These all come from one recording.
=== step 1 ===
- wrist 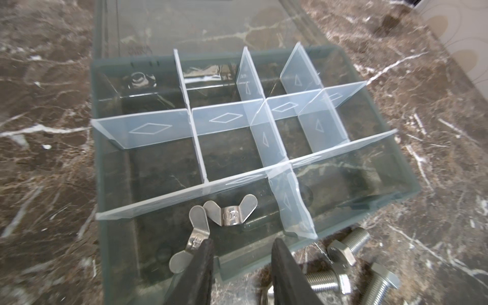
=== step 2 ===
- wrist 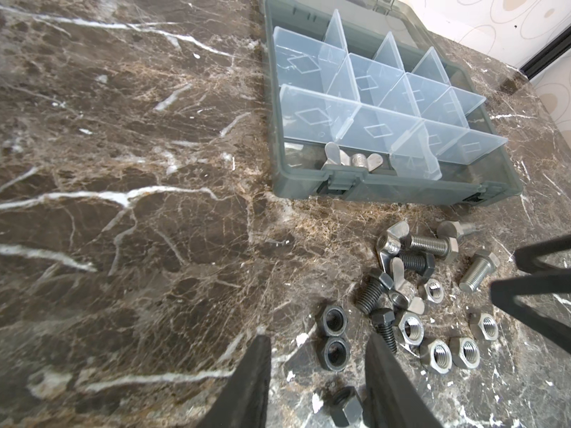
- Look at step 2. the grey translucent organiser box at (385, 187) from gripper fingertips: 6.0 inches.
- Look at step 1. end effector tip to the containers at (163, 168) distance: 4.9 inches.
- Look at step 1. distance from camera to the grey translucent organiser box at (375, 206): 6.5 inches.
